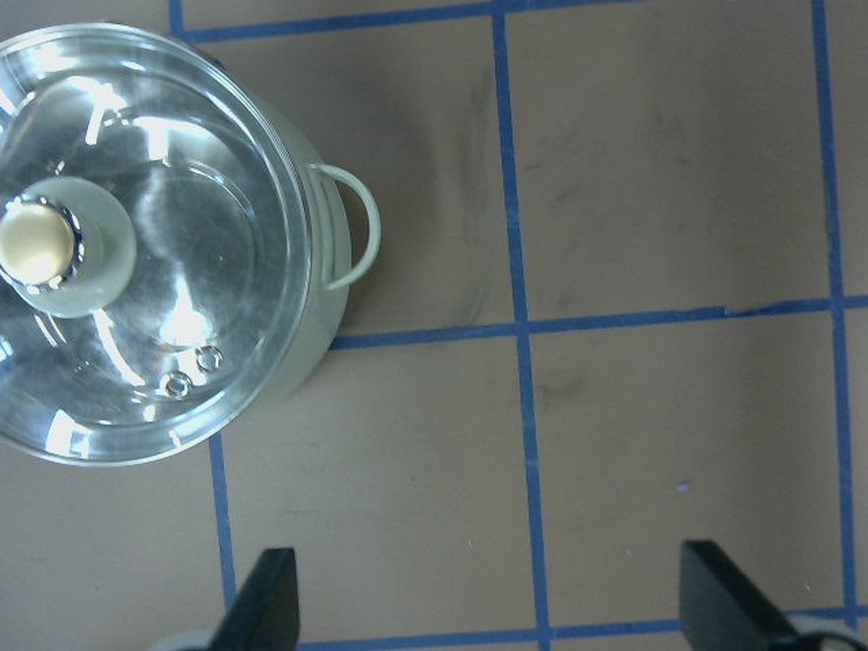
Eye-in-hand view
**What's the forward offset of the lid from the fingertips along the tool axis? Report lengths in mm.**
222

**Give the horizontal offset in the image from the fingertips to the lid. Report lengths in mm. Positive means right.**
-180

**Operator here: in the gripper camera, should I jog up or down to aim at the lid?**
up

